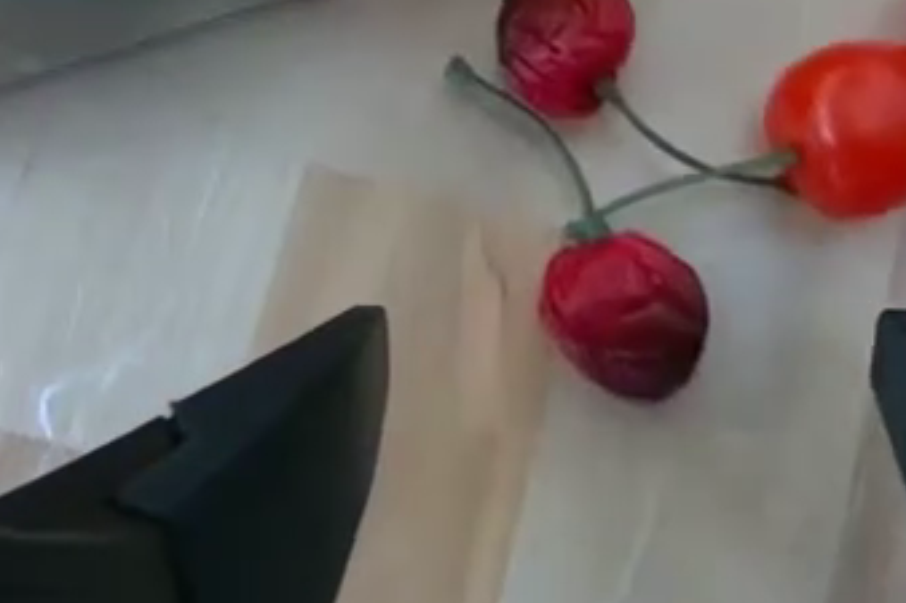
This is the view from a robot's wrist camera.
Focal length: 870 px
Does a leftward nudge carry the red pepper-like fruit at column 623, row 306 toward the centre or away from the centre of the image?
toward the centre
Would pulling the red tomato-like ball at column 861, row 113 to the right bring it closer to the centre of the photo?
no
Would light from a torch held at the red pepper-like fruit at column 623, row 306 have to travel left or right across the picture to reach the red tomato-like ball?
right
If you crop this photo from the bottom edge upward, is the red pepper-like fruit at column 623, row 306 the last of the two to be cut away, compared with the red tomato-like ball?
no
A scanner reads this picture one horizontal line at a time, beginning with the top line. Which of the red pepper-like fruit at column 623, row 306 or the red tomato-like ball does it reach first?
the red tomato-like ball
